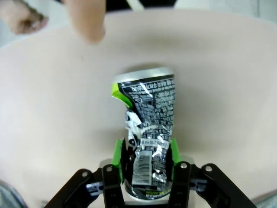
Question: From the viewpoint of this shot, is the dark can seen at (147, 130) under 5.8 centimetres away?
Answer: No.

Question: I wonder if the spot at (65, 66) is further away from the camera than the spot at (147, 132).
Answer: Yes.

Question: Please tell me the depth of the spot at (250, 74) as seen from the camera. A rough figure will do. Say it as you would aloud.
Answer: Fifteen centimetres.

Question: Depth of the spot at (185, 9) from the viewer? A rough figure will do. Say it as you would aloud.
Answer: Fourteen centimetres.

Question: Need depth of the spot at (188, 150) from the camera. A rough figure will do. Say it as you would aloud.
Answer: Seventeen centimetres.

